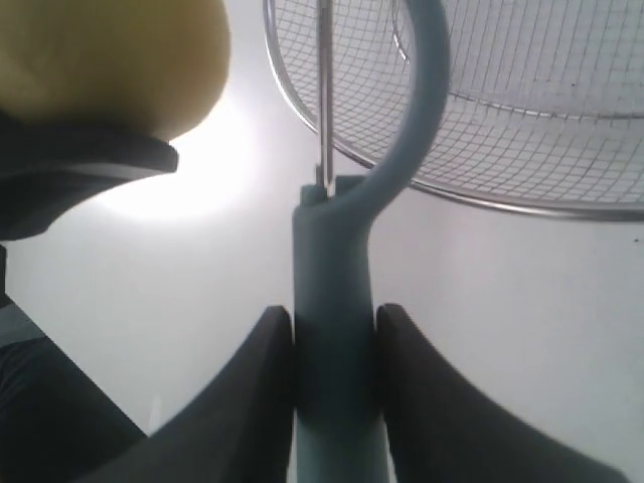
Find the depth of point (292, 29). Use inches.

roughly 13 inches

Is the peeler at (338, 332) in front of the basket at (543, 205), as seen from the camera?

yes

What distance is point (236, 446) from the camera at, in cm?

roughly 6 centimetres

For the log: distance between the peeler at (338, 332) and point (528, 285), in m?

roughly 0.17 metres

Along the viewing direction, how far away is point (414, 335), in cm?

roughly 10 centimetres

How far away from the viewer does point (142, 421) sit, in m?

roughly 0.50 metres

